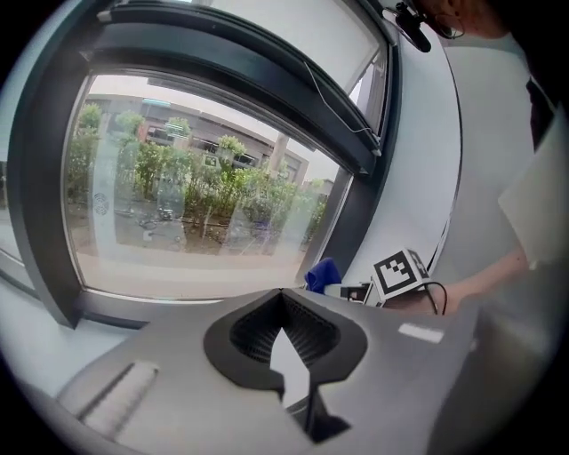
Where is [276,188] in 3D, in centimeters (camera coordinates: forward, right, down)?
(41.4, -2.2, -11.7)

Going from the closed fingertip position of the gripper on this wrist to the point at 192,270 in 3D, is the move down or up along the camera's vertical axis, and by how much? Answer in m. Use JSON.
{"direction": "down", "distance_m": 0.092}

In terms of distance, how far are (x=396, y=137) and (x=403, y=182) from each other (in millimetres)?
197

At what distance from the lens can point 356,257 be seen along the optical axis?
48.9cm

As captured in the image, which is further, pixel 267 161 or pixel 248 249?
pixel 248 249

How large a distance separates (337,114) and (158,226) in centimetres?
54.4

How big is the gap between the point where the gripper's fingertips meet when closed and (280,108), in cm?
33.6

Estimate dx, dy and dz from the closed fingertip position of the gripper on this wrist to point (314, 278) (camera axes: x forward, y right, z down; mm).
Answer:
(162, 57, 60)

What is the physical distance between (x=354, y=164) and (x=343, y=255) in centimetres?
35.2

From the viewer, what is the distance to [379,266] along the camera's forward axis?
0.577ft

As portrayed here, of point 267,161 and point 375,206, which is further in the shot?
point 375,206

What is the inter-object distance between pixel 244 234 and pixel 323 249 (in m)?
0.349

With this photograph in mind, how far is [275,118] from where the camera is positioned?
27.9cm

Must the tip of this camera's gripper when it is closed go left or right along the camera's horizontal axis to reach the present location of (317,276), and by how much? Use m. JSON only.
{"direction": "right", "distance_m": 0.062}

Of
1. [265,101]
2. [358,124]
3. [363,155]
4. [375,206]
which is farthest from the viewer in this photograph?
[375,206]

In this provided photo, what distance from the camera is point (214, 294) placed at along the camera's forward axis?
406 millimetres

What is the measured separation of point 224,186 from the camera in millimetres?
334

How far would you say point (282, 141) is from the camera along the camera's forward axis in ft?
1.149

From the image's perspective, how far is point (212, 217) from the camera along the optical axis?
1.154 feet

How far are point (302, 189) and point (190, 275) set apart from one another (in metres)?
0.479

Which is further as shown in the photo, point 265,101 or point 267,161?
point 267,161

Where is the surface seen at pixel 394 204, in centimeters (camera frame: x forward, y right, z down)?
(39.5, 39.2, -7.5)

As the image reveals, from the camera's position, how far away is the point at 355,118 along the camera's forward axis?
27.7 cm

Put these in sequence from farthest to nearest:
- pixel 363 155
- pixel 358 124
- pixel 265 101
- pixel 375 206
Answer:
1. pixel 375 206
2. pixel 363 155
3. pixel 358 124
4. pixel 265 101

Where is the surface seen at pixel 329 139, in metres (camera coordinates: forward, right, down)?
(0.311, 0.121, -0.231)

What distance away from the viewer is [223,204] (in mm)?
353

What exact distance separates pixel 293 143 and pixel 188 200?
0.339 m
